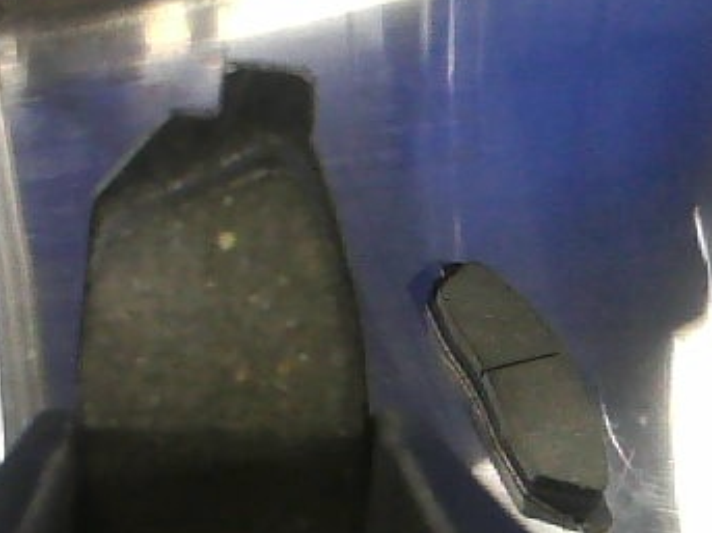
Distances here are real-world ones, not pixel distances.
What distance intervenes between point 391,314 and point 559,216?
94 millimetres

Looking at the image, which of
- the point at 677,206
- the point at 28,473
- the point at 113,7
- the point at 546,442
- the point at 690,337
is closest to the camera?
the point at 28,473

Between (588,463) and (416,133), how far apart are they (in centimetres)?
17.9

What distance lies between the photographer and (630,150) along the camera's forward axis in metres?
0.481

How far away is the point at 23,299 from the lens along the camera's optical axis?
381mm

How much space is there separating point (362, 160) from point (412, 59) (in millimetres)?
81

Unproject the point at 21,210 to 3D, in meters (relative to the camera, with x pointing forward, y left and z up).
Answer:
(0.412, 0.138, 0.023)

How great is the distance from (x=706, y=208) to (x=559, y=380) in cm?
13.2

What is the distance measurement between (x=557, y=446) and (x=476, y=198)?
12.9cm

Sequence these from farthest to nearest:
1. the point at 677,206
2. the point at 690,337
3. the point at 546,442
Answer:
1. the point at 677,206
2. the point at 690,337
3. the point at 546,442

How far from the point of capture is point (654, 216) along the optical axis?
0.454 meters

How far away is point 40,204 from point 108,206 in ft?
1.044

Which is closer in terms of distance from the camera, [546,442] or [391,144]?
[546,442]

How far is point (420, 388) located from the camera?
1.238 feet

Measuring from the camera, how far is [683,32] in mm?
550

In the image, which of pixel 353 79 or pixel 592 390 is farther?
pixel 353 79

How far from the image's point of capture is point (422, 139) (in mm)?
470

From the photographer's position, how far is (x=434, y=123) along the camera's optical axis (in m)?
0.478

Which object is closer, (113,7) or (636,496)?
(636,496)

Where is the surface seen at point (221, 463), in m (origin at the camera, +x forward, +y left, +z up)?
(0.114, 0.015, -0.022)

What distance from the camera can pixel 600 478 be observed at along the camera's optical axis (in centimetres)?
35.0

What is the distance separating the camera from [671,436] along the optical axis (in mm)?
380

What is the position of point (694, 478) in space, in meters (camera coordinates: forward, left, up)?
(0.370, -0.113, -0.071)
